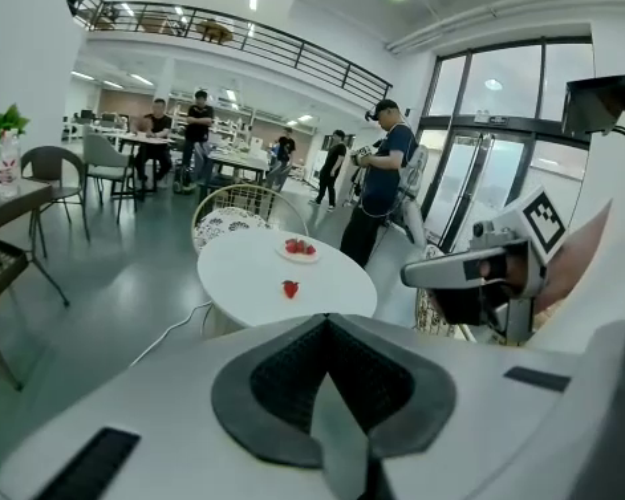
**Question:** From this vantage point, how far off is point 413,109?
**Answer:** 3.476 m

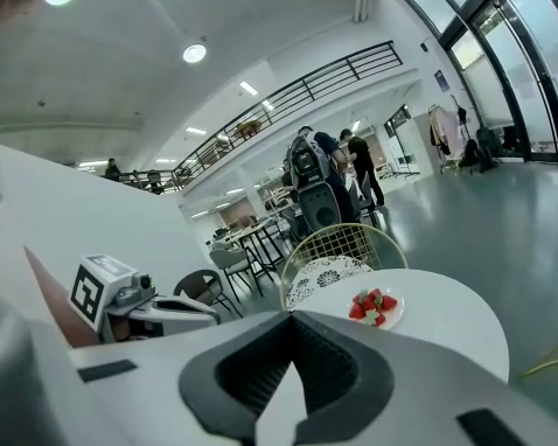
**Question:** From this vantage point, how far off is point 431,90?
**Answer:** 2.466 m

